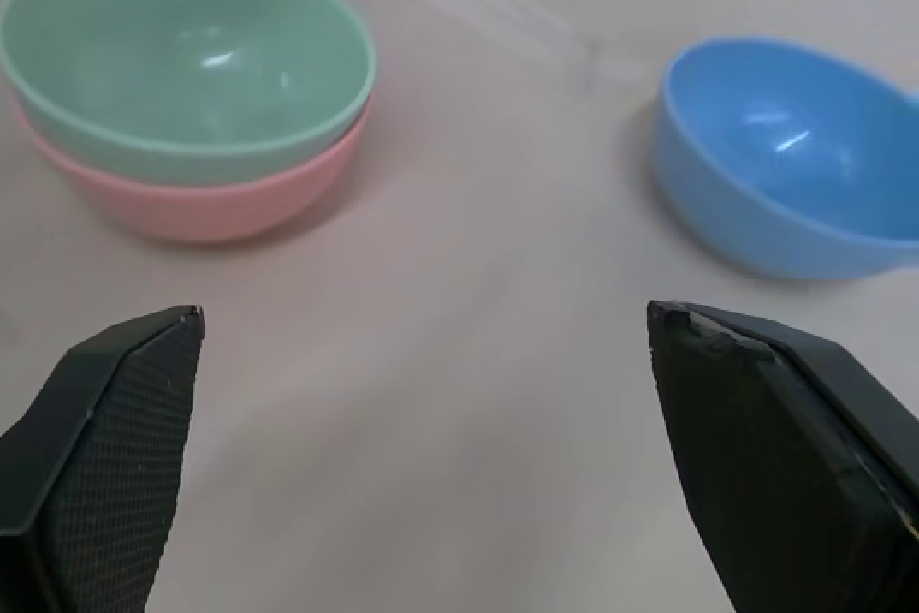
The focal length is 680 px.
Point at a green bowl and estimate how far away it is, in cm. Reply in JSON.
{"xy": [187, 55], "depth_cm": 30.7}
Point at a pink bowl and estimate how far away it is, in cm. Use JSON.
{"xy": [204, 194], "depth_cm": 21.9}
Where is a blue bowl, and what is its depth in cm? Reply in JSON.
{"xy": [791, 161], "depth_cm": 33.1}
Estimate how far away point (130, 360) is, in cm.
7.5
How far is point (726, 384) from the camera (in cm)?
7.7
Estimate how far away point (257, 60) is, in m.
0.313
